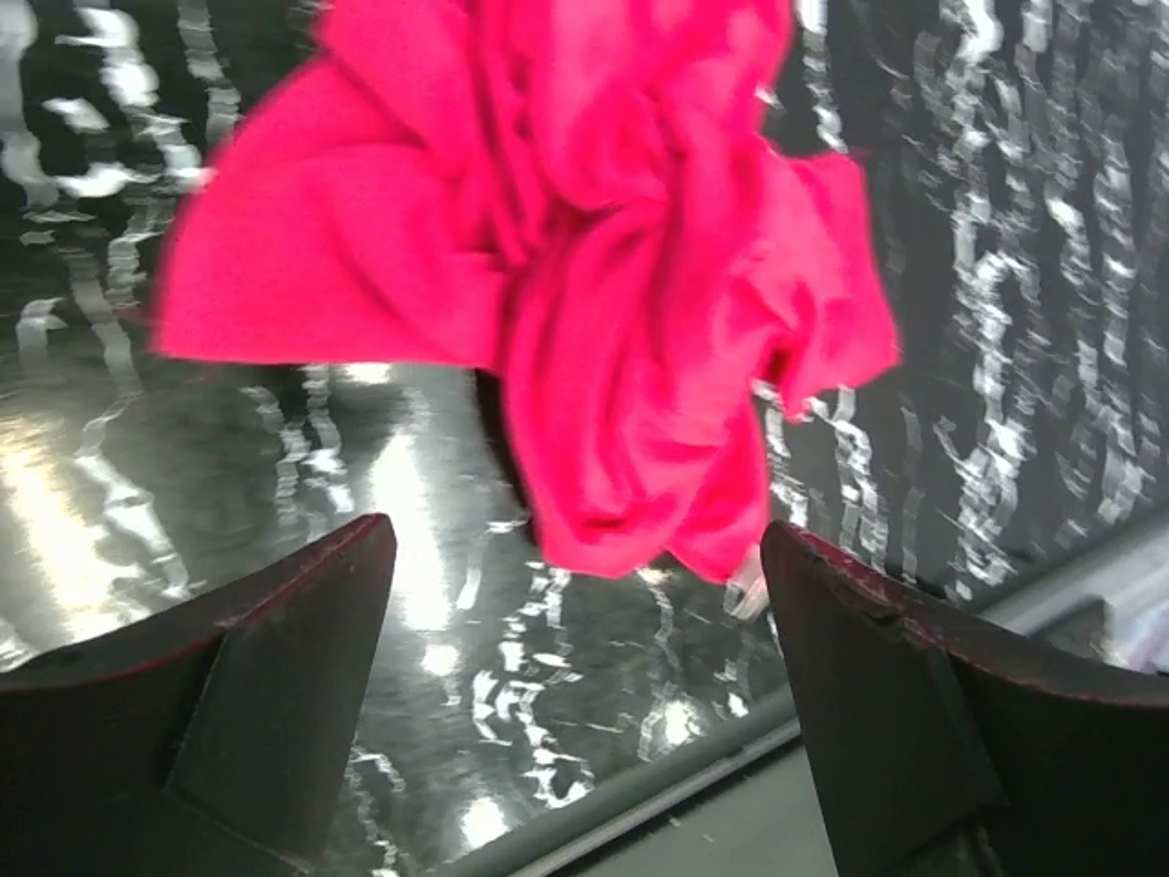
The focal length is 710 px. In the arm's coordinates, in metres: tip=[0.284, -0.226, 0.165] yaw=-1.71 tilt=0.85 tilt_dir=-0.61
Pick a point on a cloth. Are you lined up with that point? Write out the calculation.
Cloth: at (537, 192)
Spot straight below the gripper: (402, 445)
Gap right in the picture ≈ 0.042 m
Gap up in the picture ≈ 0.096 m
Picture right, in the arm's axes = (cos(yaw), sin(yaw)) = (cos(-1.71), sin(-1.71)) = (-0.139, -0.990)
Picture up, in the arm's axes = (-sin(yaw), cos(yaw)) = (0.990, -0.139)
Move = gap right × picture right + gap up × picture up = 0.042 × (-0.139, -0.990) + 0.096 × (0.990, -0.139) = (0.089, -0.055) m
Target = tip + move = (0.284, -0.226) + (0.089, -0.055) = (0.373, -0.281) m
Length of the move = √(0.089² + (-0.055)²) = 0.105 m
Lined up (within 0.02 m)? 0.105 ≥ 0.02, so no
